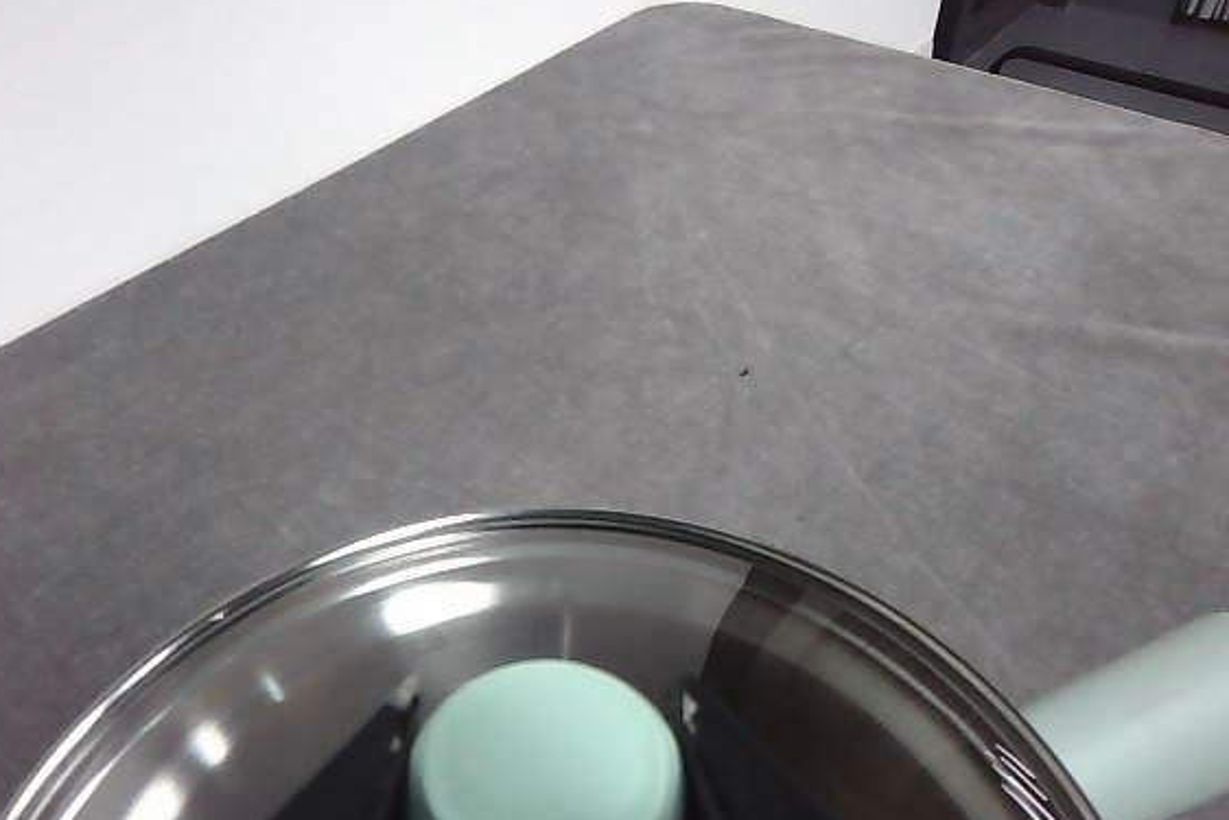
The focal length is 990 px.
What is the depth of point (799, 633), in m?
0.17
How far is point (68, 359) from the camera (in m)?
0.46
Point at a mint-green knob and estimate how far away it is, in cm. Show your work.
Location: (545, 764)
Opposite edges: (410, 804), (681, 804)
Size in pixels = 681 - 410 = 271 px
Actual size ~ 2.6 cm
Distance from the camera = focal length * actual size / size in pixels = 990 * 2.6 / 271 = 9.5 cm
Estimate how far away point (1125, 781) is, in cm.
18.5
